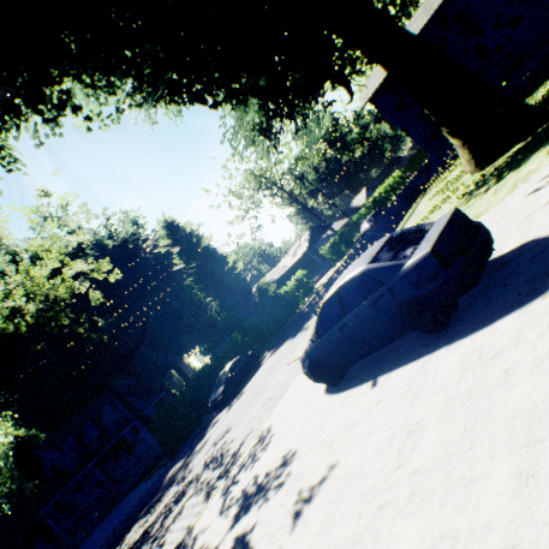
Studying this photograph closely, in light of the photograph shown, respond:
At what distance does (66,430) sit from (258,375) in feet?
102

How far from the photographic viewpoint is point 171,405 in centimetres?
2656

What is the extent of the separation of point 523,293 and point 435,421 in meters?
2.11

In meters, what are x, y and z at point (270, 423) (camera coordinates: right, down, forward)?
(-0.14, 4.17, 10.77)

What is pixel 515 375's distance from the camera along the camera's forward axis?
402 cm

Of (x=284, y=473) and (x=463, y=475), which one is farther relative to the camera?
(x=284, y=473)

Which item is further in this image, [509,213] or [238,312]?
[238,312]

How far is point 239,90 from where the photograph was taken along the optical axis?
64.9ft

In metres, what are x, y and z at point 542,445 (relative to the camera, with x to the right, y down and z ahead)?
(2.03, 1.31, 3.11)

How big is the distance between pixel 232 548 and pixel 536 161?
10.8 meters

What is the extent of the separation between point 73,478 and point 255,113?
34.3 m

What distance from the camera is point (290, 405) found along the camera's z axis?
10621 millimetres

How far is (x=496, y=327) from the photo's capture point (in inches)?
200

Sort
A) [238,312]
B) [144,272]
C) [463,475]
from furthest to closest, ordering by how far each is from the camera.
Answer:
[144,272]
[238,312]
[463,475]

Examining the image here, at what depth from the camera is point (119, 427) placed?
42319mm

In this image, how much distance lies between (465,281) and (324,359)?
3.47 meters

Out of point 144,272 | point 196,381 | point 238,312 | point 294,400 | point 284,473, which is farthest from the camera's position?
point 144,272

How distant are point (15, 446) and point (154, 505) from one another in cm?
5555

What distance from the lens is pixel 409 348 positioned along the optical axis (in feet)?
22.6

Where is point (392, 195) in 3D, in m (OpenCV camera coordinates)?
(20.60, -14.07, 70.09)

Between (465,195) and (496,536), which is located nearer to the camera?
(496,536)

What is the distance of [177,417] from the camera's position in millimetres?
26344

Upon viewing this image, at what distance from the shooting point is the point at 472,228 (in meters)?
6.66
